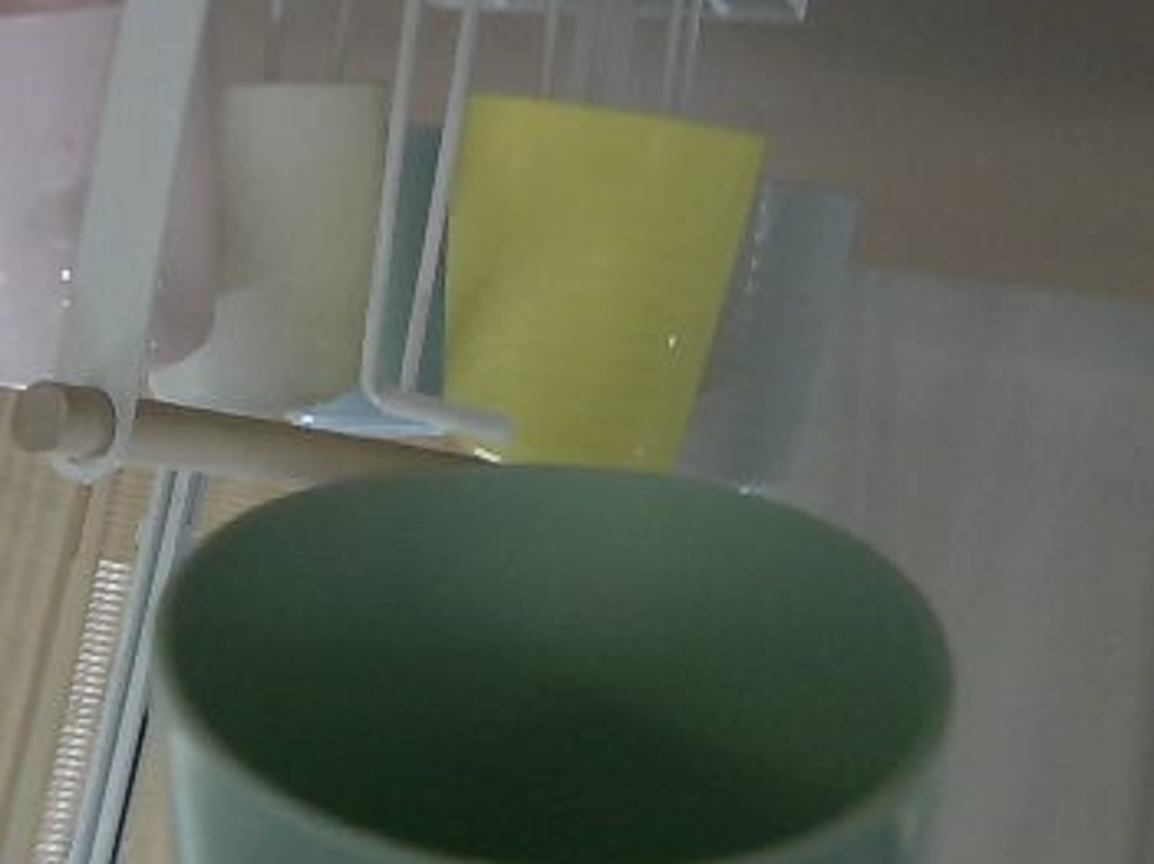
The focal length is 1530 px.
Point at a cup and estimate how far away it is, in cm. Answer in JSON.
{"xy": [535, 733], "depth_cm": 19.0}
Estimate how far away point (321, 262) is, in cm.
38.5
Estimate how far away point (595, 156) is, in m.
0.335
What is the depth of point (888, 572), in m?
0.163
